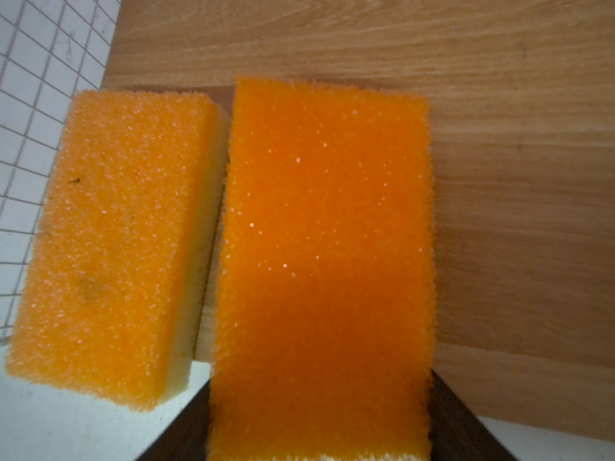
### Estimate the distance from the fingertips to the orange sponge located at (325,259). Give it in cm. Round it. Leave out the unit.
5

